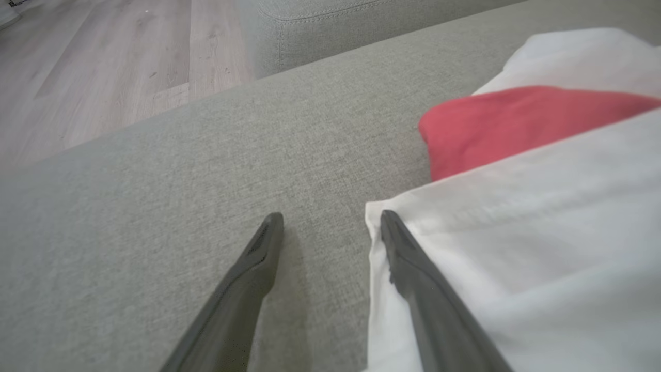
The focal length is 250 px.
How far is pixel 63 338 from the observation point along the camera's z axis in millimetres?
94

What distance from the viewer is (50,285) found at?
109 mm

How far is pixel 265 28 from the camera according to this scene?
0.354 meters

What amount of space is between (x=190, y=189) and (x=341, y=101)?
0.318 ft

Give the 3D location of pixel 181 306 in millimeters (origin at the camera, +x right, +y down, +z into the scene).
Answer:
(-56, 42, 94)

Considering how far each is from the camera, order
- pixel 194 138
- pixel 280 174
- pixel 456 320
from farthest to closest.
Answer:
pixel 194 138
pixel 280 174
pixel 456 320

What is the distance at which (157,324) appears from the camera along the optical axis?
0.091 meters

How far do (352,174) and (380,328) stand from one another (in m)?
0.063

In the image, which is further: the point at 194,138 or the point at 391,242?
the point at 194,138

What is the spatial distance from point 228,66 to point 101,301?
3.365 feet

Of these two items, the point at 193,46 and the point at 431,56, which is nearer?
the point at 431,56

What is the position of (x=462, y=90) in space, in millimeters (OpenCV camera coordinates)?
(73, -59, 138)

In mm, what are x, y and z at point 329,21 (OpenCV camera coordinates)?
(-1, -232, 330)

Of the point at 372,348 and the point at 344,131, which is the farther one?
the point at 344,131

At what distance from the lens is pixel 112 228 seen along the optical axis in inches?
4.79

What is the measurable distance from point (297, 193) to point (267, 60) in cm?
33.6

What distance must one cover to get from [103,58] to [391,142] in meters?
1.617

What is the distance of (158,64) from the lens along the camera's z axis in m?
1.019

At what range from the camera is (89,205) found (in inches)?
5.33

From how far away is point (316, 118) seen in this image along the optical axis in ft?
0.472

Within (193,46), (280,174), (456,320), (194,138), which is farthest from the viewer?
(193,46)

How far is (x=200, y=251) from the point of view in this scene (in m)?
0.105

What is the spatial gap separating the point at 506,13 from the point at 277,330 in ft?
0.905
